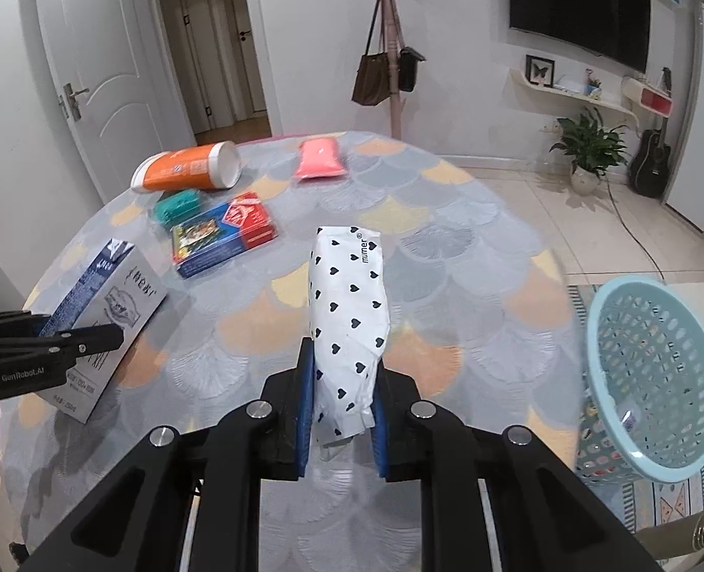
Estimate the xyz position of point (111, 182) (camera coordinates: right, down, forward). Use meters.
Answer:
(-1.229, -0.519, 1.217)

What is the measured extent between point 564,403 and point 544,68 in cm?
190.7

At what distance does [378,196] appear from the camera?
0.933 feet

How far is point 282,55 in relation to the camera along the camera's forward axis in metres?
1.333

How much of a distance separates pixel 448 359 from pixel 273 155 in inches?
12.50

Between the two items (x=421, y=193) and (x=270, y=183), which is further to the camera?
(x=270, y=183)

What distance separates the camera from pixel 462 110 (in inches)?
59.12

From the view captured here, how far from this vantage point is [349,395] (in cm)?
9.2

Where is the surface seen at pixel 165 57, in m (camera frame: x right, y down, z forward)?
(-1.308, -1.600, 1.511)

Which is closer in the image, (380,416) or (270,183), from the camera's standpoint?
(380,416)

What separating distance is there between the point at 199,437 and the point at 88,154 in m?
1.667

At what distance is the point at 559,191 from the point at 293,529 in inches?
80.12

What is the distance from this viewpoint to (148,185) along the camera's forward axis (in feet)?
0.952

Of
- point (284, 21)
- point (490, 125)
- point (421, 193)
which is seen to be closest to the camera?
point (421, 193)

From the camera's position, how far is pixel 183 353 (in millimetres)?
191

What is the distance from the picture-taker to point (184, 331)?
20.4 centimetres

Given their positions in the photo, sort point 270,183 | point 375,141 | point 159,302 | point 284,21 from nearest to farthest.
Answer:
1. point 159,302
2. point 270,183
3. point 375,141
4. point 284,21

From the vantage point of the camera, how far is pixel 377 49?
1213 mm

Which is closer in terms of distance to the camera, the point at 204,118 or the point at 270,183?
the point at 270,183

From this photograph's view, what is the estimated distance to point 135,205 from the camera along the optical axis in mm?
339

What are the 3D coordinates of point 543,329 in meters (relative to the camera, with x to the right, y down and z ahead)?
(0.125, 0.029, 0.179)

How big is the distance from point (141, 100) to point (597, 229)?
2702 millimetres

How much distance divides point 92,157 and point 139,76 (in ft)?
2.224
